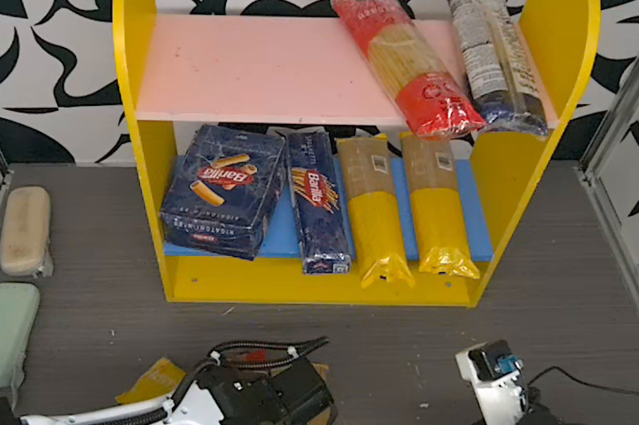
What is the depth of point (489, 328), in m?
1.00
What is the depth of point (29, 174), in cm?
125.0
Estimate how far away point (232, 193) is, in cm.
91.0
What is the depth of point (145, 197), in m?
0.83
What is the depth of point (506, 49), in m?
0.75
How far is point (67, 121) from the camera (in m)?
1.18
